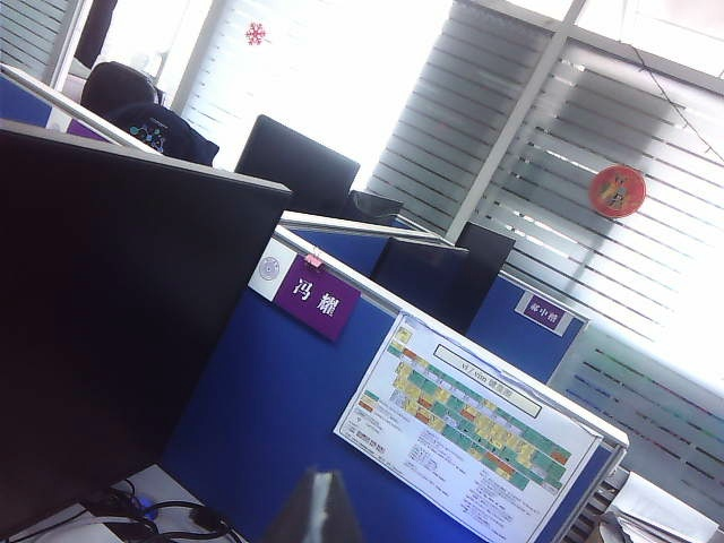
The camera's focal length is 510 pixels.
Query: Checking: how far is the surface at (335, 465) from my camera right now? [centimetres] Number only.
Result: 76.3
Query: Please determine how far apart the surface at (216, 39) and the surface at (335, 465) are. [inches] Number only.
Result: 86.8
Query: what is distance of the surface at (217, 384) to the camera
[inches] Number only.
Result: 33.0
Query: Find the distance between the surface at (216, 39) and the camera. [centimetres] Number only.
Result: 236.8
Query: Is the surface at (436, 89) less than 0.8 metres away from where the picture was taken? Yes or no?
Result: No.
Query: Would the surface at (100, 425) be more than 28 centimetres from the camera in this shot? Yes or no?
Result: Yes.
